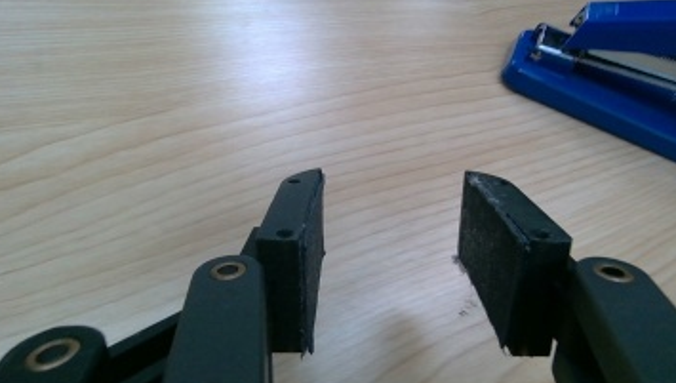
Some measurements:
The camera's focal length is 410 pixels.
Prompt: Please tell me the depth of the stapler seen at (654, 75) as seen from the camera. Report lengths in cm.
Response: Close to 18.8cm.

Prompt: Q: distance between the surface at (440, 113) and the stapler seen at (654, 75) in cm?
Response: approx 10.5cm

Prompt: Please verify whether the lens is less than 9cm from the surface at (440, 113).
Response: No.

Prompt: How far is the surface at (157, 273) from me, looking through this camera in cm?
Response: Maybe 11.9cm.

